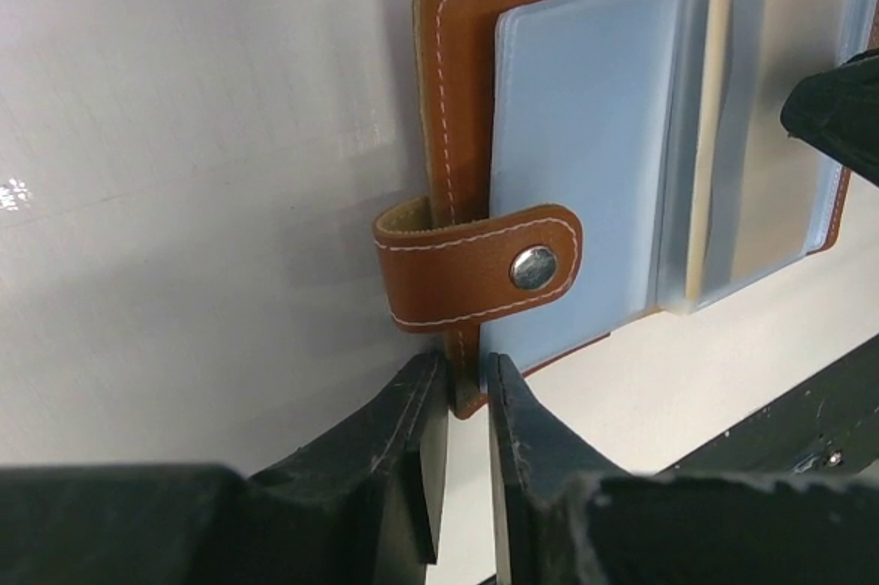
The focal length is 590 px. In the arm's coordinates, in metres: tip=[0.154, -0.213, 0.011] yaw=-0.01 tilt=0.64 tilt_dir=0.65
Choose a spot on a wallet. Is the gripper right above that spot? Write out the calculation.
Wallet: pixel (618, 176)
Going straight down, the gripper lands at: (468, 359)
Offset right in the image ≈ 0.038 m
Offset up in the image ≈ 0.043 m
Image right, in the arm's axes = (cos(yaw), sin(yaw)) = (cos(-0.01), sin(-0.01)) = (1.000, -0.010)
Image up, in the arm's axes = (-sin(yaw), cos(yaw)) = (0.010, 1.000)
Move = offset right × image right + offset up × image up = 0.038 × (1.000, -0.010) + 0.043 × (0.010, 1.000) = (0.038, 0.043) m
Goal = tip + move = (0.154, -0.213) + (0.038, 0.043) = (0.192, -0.170) m
Length of the move = √(0.038² + 0.043²) = 0.057 m
Lined up (within 0.02 m)? 0.057 ≥ 0.02, so no
